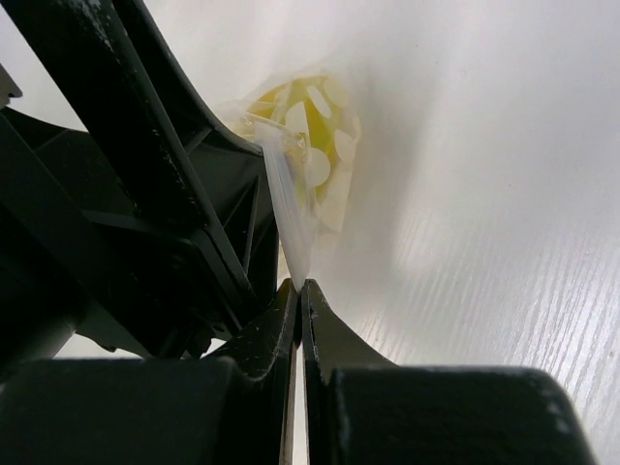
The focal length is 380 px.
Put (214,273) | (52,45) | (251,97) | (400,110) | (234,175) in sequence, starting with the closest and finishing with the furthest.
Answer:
(52,45)
(214,273)
(234,175)
(400,110)
(251,97)

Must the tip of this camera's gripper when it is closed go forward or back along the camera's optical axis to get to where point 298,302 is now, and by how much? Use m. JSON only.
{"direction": "back", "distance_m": 0.028}

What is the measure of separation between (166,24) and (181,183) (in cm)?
27.9

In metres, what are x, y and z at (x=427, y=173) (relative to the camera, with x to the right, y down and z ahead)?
(0.069, -0.036, 0.222)

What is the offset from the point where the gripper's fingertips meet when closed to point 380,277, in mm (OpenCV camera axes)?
(46, 5, 81)

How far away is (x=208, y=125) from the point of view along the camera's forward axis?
0.099 metres

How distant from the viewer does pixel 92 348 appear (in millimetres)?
314

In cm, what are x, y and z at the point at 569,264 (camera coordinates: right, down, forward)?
(13.4, 1.5, 19.5)

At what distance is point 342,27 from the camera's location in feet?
0.798

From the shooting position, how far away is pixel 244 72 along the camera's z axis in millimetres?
269

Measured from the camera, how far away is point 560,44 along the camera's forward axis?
0.652ft

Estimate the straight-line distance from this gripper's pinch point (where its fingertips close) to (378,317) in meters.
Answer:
0.097

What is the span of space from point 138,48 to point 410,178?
0.178 m

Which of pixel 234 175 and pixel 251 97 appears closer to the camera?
pixel 234 175

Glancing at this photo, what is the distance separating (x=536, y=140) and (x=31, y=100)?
42.1cm

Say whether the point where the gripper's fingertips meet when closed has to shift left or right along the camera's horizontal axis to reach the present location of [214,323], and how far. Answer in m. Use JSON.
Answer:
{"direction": "left", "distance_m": 0.025}

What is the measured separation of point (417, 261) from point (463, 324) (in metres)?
0.043

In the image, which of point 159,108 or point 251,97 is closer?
point 159,108

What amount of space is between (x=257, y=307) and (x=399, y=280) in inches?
4.97

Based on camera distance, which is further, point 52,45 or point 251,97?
point 251,97

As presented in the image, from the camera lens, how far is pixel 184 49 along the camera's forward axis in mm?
290

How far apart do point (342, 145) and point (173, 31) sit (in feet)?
0.581

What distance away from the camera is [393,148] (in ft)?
0.752

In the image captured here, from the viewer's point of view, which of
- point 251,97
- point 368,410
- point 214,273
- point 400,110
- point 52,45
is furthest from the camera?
point 251,97

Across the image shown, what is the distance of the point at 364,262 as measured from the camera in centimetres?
23.4

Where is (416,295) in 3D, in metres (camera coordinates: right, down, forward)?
(0.062, 0.035, 0.222)

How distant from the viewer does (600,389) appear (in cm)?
18.8
